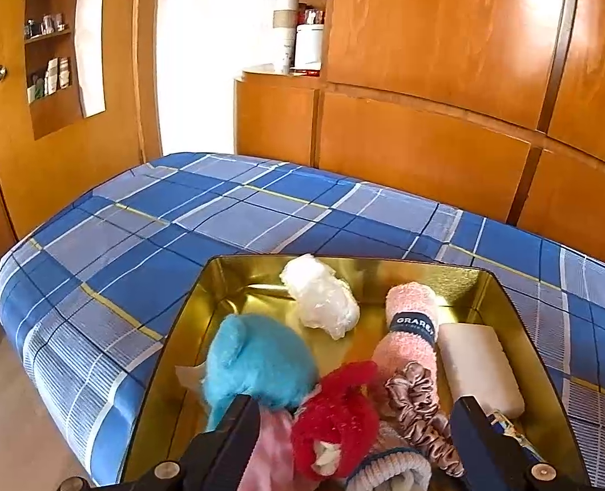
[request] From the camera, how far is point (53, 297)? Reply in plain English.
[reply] Estimated at 34.3 centimeters.
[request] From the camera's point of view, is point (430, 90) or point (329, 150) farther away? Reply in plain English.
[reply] The more distant is point (329, 150).
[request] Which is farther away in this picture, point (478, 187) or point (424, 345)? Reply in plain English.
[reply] Farther: point (478, 187)
